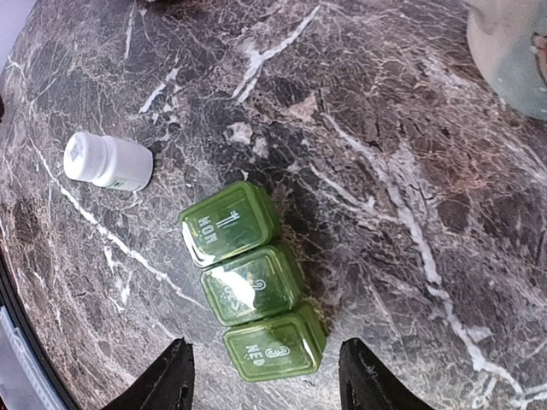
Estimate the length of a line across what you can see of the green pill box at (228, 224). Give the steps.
Actual size ≈ 2.7 cm
Opposite edges: (217, 194), (240, 252)
Apparent size = √((240 − 217)² + (252 − 194)²) = 62 px
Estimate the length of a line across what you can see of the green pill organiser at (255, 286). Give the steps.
Actual size ≈ 2.7 cm
Opposite edges: (243, 255), (266, 316)
Apparent size = √((266 − 243)² + (316 − 255)²) = 65 px
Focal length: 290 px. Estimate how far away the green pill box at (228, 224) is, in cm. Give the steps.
Depth = focal length × actual size / apparent size = 290 × 2.7 / 62 = 12.6 cm
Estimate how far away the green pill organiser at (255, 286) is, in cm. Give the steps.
Depth = focal length × actual size / apparent size = 290 × 2.7 / 65 = 12.0 cm
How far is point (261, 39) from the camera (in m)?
0.144
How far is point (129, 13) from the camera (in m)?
0.188
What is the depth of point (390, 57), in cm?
11.9
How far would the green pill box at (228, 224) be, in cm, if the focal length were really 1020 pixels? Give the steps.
Depth = focal length × actual size / apparent size = 1020 × 2.7 / 62 = 44.4 cm
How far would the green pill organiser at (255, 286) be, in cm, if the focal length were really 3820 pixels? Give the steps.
Depth = focal length × actual size / apparent size = 3820 × 2.7 / 65 = 158.7 cm
